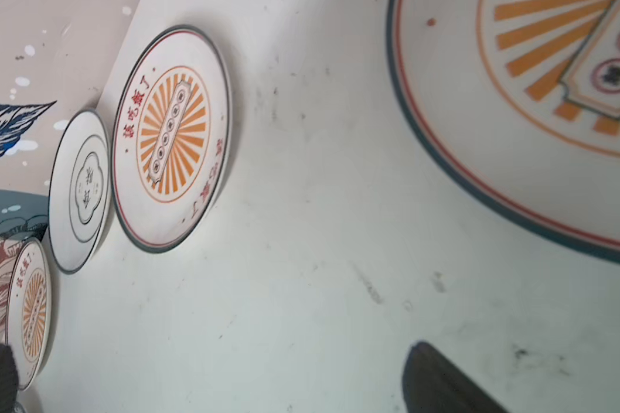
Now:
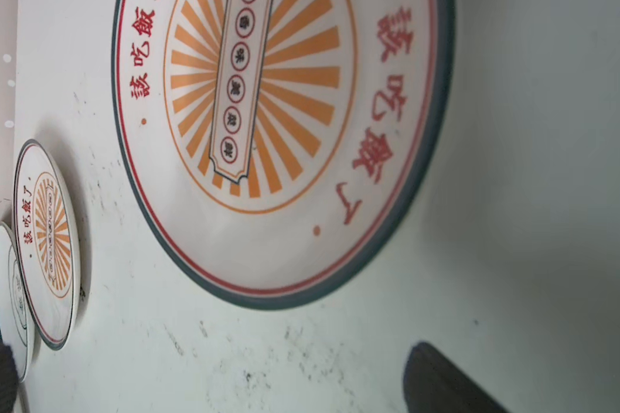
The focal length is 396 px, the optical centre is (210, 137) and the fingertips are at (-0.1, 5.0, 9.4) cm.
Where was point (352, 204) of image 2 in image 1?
out of view
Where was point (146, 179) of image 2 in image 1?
[421, 90]
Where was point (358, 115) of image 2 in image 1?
out of view
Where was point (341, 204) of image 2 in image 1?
out of view
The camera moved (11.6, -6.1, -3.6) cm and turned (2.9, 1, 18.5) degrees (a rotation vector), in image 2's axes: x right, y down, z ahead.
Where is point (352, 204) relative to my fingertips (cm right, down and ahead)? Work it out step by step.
Same point in image 1: out of view, so can't triangulate
Estimated depth ≈ 12.3 cm
Right of the camera = (x − centre x) × depth / focal length = (352 − 210) × 12.3 / 396 = 4.4 cm
Down from the camera = (y − centre y) × depth / focal length = (204 − 137) × 12.3 / 396 = 2.1 cm
From the fingertips = (right, down, depth) − fingertips = (4.4, 2.1, 12.3) − (-0.1, 5.0, 9.4) = (4.5, -2.9, 2.9) cm
Would closing now pinch that exact spot? no
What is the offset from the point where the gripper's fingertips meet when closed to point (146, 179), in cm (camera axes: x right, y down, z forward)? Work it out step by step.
Same point in image 1: (421, 90)
Lens distortion: small
Without the rotation = (421, 90) rotated by (-2.9, -1, -18.5) degrees = (388, 48)
Parallax in x = 388 − 146 = 242 px
Pixels from centre = 388 − 210 = 178 px
Depth = (focal length × move right − pixels from centre × move ahead) / parallax = (396 × 11.6 − 178 × (-3.6)) / 242 = (4593.6 − (-640.8)) / 242 = 5234.4 / 242 = 21.6 cm
Right of the camera = (x − centre x) × depth / focal length = (146 − 210) × 21.6 / 396 = -3.5 cm
Down from the camera = (y − centre y) × depth / focal length = (179 − 137) × 21.6 / 396 = 2.3 cm
From the fingertips = (right, down, depth) − fingertips = (-3.5, 2.3, 21.6) − (-0.1, 5.0, 9.4) = (-3.4, -2.7, 12.2) cm
Would closing now pinch that exact spot? no
